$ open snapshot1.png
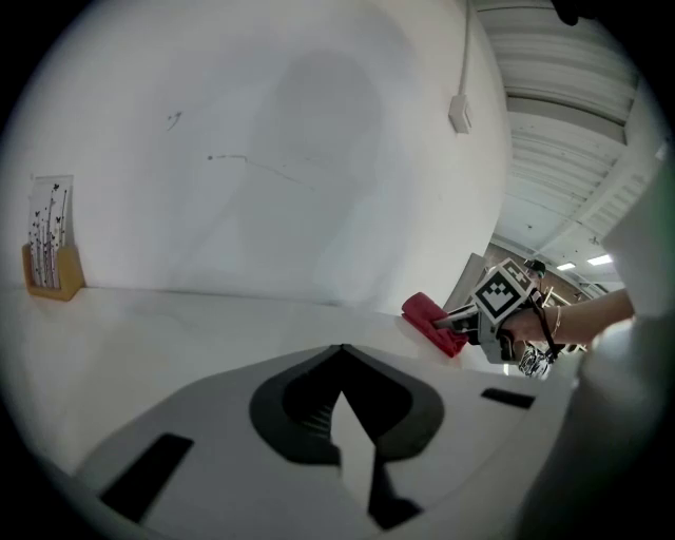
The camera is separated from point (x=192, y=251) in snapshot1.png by 149 mm.
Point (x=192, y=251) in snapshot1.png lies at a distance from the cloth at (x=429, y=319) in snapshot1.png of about 427 mm.
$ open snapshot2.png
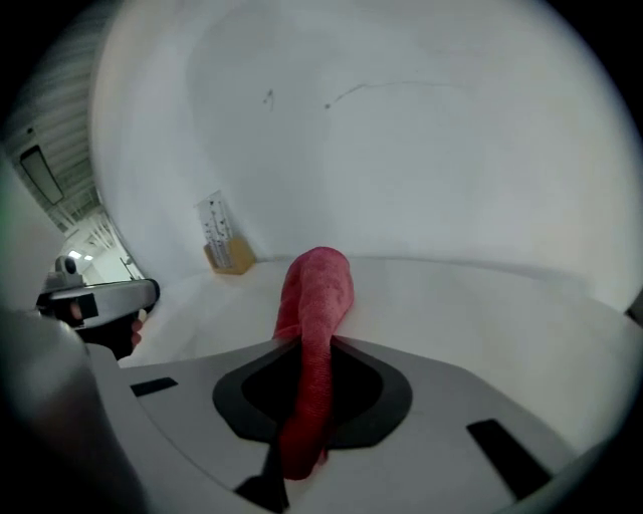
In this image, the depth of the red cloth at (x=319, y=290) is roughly 111 mm.
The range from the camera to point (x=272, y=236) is 217 mm.
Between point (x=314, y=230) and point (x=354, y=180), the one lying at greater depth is point (x=314, y=230).
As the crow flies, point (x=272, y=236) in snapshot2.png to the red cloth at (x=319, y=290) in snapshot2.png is 140 mm.
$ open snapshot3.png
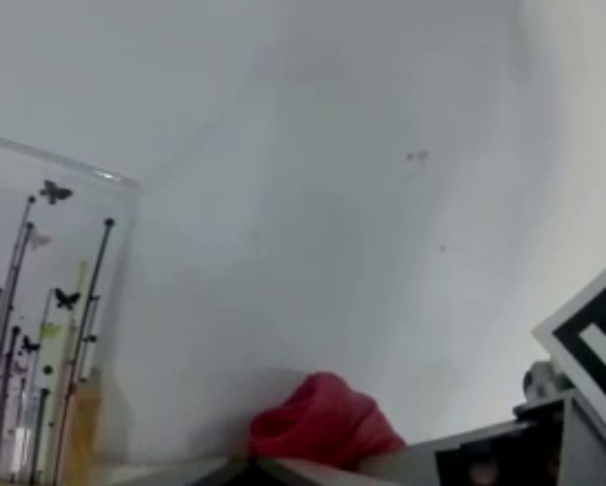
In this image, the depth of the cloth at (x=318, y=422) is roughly 159 mm.
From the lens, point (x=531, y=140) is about 257 mm away.
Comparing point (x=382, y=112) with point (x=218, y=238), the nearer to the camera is point (x=218, y=238).
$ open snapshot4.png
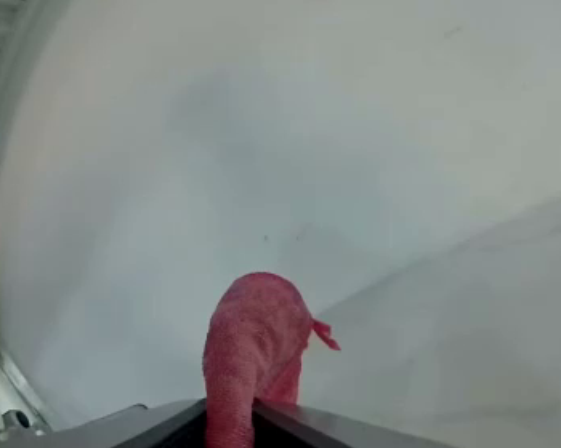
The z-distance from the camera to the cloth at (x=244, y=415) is 71 mm.
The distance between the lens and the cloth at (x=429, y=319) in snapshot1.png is 313 mm.
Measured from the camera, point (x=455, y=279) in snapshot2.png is 123 mm away.
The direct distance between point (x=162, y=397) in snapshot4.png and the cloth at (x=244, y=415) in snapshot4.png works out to 974 mm.
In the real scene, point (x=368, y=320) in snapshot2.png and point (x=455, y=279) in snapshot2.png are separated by 101 mm, point to point.
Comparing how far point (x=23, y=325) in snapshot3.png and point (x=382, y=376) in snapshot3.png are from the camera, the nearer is point (x=23, y=325) in snapshot3.png.
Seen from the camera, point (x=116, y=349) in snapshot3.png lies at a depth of 125 mm.
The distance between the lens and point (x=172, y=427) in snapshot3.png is 144 mm.
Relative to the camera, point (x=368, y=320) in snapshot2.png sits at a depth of 119 mm.
